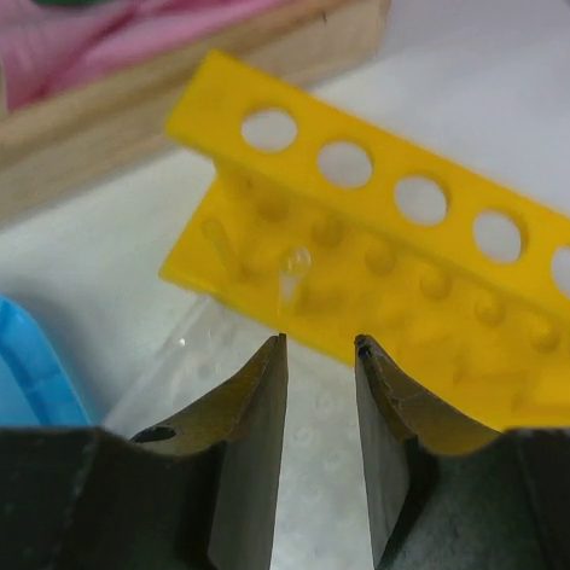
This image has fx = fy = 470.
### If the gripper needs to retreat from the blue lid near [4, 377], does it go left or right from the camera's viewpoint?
right

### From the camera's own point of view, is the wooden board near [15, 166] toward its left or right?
left

